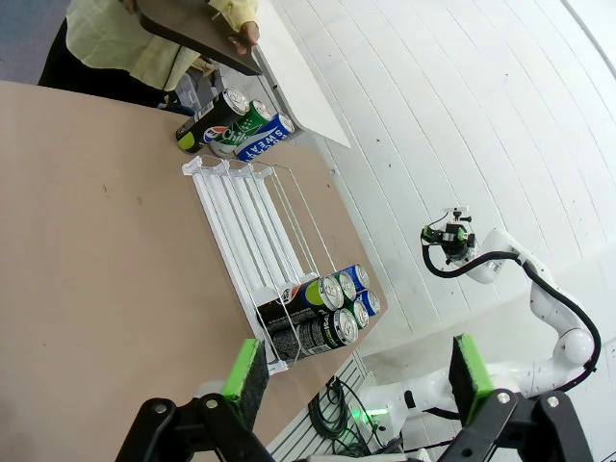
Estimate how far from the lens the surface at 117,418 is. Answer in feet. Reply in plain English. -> Seen from the camera, the surface at 117,418 lies at a depth of 1.0 feet.
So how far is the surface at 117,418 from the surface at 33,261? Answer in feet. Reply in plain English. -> A string stretched from the surface at 117,418 to the surface at 33,261 would measure 0.6 feet.
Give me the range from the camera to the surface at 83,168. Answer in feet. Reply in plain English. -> The surface at 83,168 has a depth from the camera of 1.3 feet.
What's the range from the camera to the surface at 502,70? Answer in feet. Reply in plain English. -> The surface at 502,70 is at a depth of 5.3 feet.
